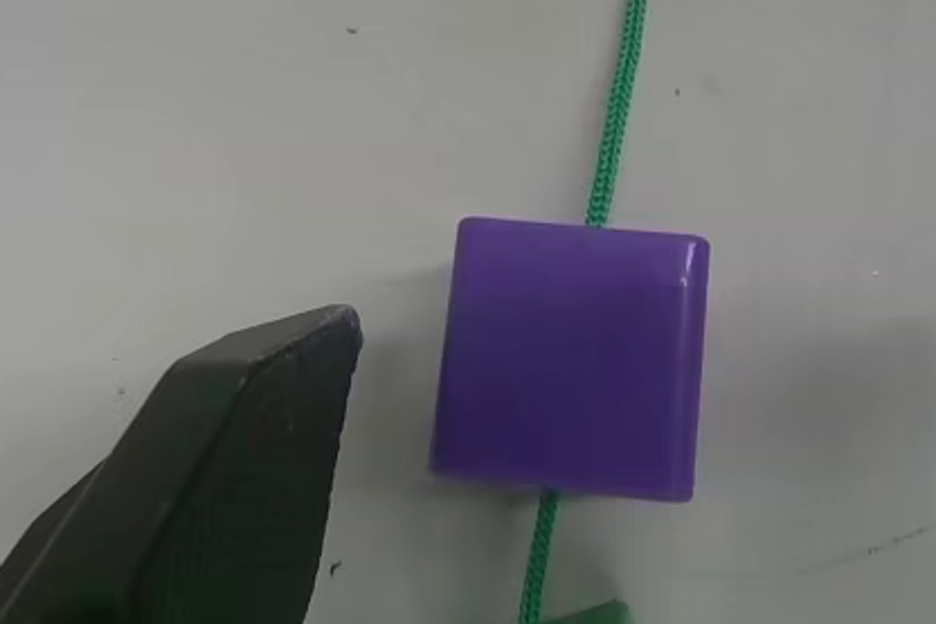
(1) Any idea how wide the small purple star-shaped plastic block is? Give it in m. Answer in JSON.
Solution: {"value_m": 0.027}
